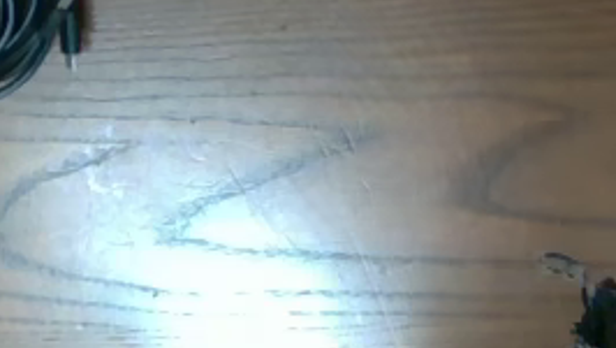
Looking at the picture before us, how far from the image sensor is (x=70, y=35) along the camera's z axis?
0.326 meters

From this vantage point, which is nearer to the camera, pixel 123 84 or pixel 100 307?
pixel 123 84

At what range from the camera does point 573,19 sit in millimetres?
340

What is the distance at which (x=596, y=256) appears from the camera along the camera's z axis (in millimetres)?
378

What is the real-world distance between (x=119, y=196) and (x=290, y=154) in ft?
0.278

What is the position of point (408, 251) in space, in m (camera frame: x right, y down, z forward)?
(0.045, 0.036, 0.373)

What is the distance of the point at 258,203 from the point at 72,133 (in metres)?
0.094

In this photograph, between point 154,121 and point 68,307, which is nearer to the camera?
point 154,121

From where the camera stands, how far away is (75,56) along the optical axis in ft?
1.095

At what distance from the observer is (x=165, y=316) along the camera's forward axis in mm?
380

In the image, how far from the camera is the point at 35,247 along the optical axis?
0.365 m

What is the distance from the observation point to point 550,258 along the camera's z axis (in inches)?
14.85

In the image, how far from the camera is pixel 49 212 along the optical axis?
1.178ft

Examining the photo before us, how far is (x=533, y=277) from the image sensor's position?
0.380 metres

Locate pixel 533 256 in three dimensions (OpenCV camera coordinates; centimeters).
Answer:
(10.2, 3.7, 37.6)

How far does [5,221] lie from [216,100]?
4.84 inches

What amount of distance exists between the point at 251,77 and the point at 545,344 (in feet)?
0.627

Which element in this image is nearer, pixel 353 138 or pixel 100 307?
pixel 353 138

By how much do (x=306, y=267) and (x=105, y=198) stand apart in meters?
0.103

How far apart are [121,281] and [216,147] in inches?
3.37

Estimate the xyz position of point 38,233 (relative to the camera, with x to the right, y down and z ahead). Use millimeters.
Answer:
(-134, 30, 362)
